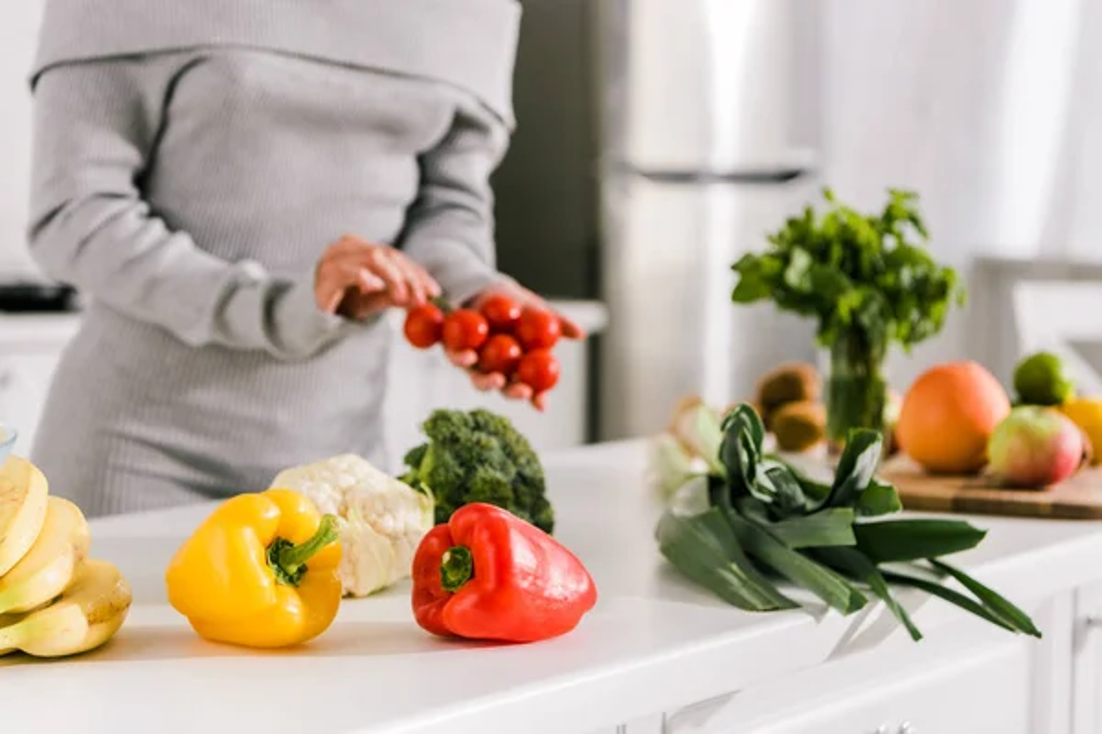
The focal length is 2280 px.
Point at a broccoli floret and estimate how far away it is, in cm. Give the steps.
Pixel: (480, 467)
Endpoints: (417, 446), (553, 511)
Span in the image = √((553 − 417)² + (511 − 446)²) = 151 px
Physical span ≈ 10.7 cm
Distance = focal length × physical span ÷ span in the image = 2280 × 10.7 ÷ 151 = 161.6 cm
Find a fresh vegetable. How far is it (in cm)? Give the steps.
Pixel: (814, 533)
Endpoints: (674, 496), (1038, 632)
Span in the image = √((1038 − 674)² + (632 − 496)²) = 389 px
Physical span ≈ 26.5 cm
Distance = focal length × physical span ÷ span in the image = 2280 × 26.5 ÷ 389 = 155.3 cm
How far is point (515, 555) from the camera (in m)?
1.382
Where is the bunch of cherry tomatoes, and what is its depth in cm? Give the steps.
Pixel: (494, 338)
Endpoints: (406, 316), (557, 360)
Span in the image = √((557 − 406)² + (360 − 316)²) = 157 px
Physical span ≈ 12.2 cm
Distance = focal length × physical span ÷ span in the image = 2280 × 12.2 ÷ 157 = 177.2 cm
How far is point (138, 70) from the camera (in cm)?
194.2
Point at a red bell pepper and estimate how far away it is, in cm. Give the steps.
Pixel: (498, 578)
Endpoints: (414, 564), (595, 597)
Span in the image = √((595 − 414)² + (597 − 564)²) = 184 px
Physical span ≈ 11.2 cm
Distance = focal length × physical span ÷ span in the image = 2280 × 11.2 ÷ 184 = 138.8 cm
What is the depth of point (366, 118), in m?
2.045
